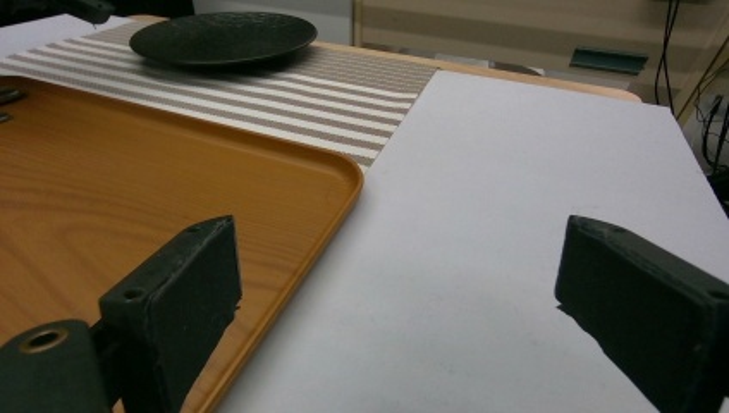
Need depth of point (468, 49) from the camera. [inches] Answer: 54.5in
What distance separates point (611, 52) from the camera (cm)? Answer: 121.2cm
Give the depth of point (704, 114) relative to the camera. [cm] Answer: 123.2cm
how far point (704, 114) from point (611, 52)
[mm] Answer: 377mm
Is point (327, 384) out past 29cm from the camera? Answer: No
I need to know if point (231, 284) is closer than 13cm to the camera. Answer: Yes
